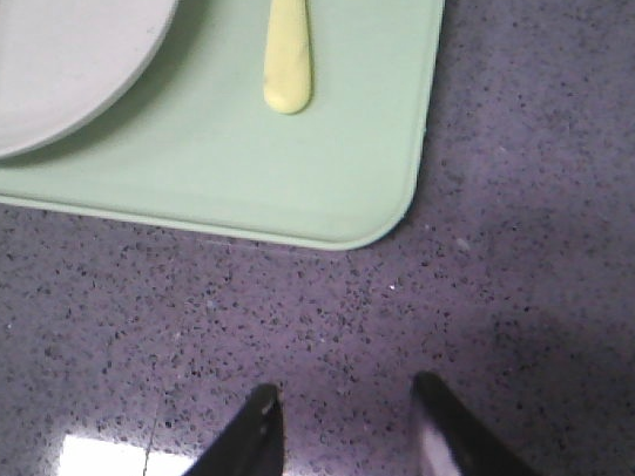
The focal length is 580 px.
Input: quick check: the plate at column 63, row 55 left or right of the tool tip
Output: left
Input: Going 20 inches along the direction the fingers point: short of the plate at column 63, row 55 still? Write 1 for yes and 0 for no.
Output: 0
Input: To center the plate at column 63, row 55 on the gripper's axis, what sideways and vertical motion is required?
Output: 5.5 inches left, 2.6 inches up
